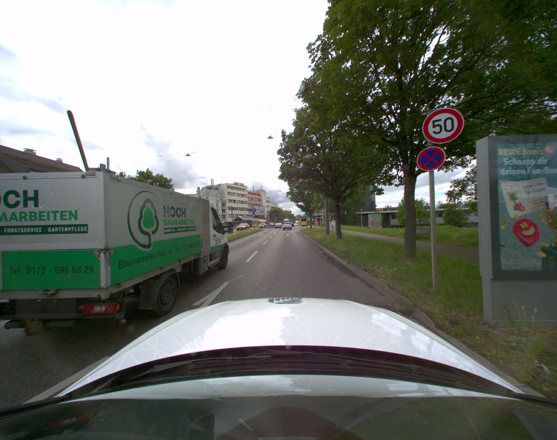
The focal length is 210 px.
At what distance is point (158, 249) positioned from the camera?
314 centimetres

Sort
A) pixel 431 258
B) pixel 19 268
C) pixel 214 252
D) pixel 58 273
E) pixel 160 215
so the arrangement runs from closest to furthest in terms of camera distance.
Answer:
pixel 19 268
pixel 58 273
pixel 160 215
pixel 214 252
pixel 431 258

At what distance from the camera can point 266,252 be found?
10505mm

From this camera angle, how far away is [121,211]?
8.07ft

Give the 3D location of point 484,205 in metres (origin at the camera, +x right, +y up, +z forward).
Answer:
(2.83, 0.19, 2.93)

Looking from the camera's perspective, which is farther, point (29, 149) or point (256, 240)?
point (256, 240)

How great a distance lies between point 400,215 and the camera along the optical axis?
151ft

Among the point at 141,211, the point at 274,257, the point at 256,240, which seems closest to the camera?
the point at 141,211

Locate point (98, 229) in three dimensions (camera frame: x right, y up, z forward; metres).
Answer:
(-1.87, -0.11, 2.13)

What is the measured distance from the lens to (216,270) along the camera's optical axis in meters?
6.25

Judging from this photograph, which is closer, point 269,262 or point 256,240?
point 269,262

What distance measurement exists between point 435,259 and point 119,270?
293 inches

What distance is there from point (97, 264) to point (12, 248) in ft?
2.22

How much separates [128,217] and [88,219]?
56cm

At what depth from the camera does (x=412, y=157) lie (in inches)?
250

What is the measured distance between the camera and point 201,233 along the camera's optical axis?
16.5ft

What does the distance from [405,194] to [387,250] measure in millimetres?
2580

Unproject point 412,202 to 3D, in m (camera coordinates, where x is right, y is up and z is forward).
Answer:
(3.86, 0.46, 6.19)

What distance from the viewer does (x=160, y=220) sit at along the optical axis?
3208 millimetres

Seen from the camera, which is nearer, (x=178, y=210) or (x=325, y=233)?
(x=178, y=210)

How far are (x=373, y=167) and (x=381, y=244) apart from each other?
179 inches

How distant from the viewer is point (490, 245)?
289 cm

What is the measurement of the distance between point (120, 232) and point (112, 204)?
31cm
